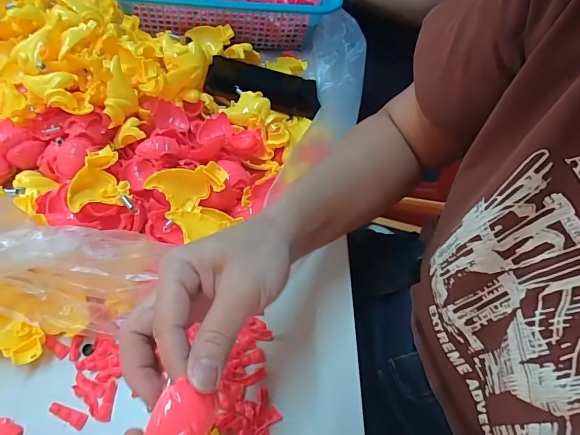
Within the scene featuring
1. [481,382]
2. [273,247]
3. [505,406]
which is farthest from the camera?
[481,382]

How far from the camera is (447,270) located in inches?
11.95

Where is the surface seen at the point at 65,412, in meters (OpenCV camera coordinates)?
(-0.185, 0.159, 0.314)

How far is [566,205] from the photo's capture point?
23.6cm

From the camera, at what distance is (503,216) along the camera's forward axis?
25.6 centimetres

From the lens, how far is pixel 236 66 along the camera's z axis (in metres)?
0.539

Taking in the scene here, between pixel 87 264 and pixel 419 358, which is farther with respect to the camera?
pixel 419 358

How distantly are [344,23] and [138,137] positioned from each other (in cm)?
36.7

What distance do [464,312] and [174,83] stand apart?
37.5 centimetres

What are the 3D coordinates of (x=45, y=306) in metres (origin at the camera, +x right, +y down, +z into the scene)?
(-0.203, 0.074, 0.310)

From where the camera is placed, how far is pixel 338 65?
521 mm

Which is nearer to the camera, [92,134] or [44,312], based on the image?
[44,312]

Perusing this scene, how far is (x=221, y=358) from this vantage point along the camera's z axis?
8.23 inches

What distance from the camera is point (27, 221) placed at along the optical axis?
1.054ft

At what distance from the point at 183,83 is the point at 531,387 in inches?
17.03

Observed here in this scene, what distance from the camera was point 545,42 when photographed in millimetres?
218

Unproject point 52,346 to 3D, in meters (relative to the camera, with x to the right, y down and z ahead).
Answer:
(-0.212, 0.114, 0.336)

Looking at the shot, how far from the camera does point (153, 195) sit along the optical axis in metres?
0.391

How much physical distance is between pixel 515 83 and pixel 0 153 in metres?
0.477

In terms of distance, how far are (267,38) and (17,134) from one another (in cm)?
37.2

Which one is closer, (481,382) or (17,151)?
(481,382)

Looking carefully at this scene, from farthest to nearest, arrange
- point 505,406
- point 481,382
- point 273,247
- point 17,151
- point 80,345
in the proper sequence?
point 17,151 → point 80,345 → point 481,382 → point 505,406 → point 273,247

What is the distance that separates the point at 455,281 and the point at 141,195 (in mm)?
295
